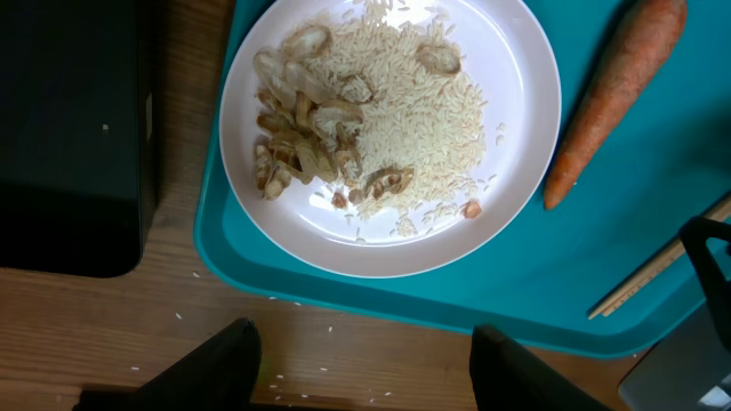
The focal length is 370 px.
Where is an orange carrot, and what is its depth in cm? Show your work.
Position in the image: (645, 38)
Opposite edges: (588, 88), (628, 111)
Apparent size = √((628 − 588)² + (111 − 88)²) = 46 px
True size ≈ 2.4 cm
Depth = focal length × true size / apparent size = 370 × 2.4 / 46 = 19.3 cm
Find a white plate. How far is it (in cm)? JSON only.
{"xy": [498, 34], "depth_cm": 19.2}
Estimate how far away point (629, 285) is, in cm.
31.4
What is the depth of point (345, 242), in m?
0.255
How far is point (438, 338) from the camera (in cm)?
33.3
